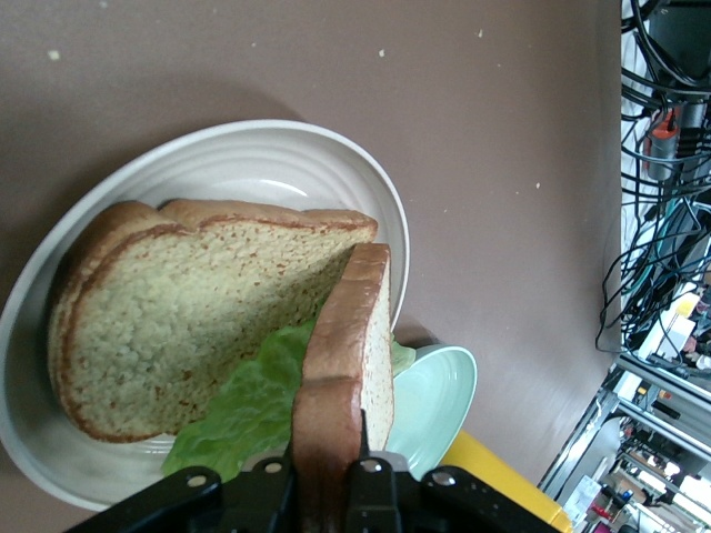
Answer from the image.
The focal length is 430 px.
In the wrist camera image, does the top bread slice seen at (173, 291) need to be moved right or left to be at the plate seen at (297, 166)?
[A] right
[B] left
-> [A]
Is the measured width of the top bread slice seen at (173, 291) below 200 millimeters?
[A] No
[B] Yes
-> [B]
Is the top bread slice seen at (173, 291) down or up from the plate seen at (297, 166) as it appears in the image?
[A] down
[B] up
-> [A]
